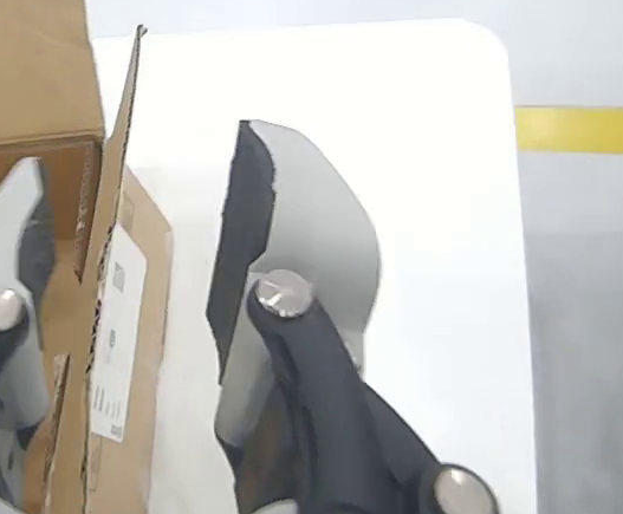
A string stretched from point (x=195, y=417) to point (x=486, y=201) would measure 11 in.
Point (x=369, y=509) sits 3 in from the camera.
Looking at point (x=195, y=417) and point (x=85, y=93), the camera sits closer to point (x=85, y=93).
The 3D distance between point (x=544, y=262) and point (x=291, y=93) comes to 28 in.
The segment joining point (x=136, y=137) and point (x=85, y=93) has a length of 8 in.
